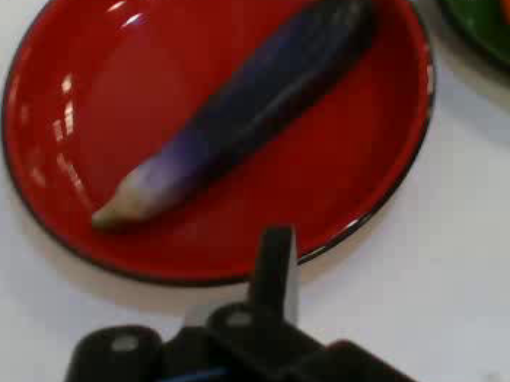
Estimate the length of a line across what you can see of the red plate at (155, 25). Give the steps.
Physical size ≈ 24.3 cm
Edge pixels: (8, 161), (426, 37)
Apparent size = √((426 − 8)² + (161 − 37)²) = 436 px
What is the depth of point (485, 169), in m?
0.494
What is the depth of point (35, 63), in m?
0.525
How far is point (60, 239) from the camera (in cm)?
46.7
